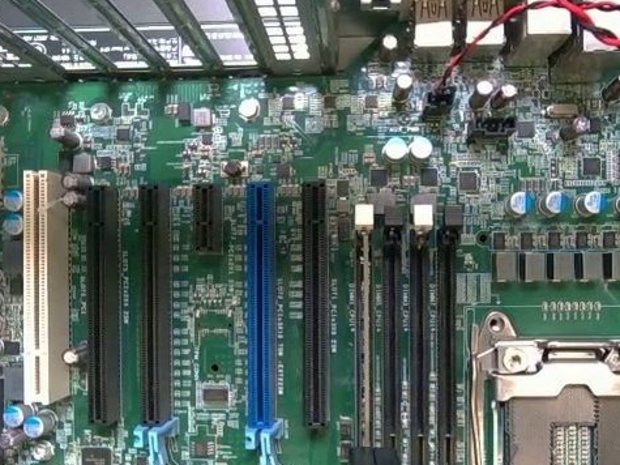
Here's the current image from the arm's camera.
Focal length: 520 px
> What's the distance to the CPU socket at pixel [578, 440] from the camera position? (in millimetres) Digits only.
180
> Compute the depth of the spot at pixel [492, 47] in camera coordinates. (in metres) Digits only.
0.186
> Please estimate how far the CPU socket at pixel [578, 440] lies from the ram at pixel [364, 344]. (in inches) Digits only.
3.4
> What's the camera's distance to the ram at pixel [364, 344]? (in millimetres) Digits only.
189
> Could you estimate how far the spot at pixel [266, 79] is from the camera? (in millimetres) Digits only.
204
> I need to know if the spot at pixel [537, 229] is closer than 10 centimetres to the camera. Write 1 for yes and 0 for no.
0
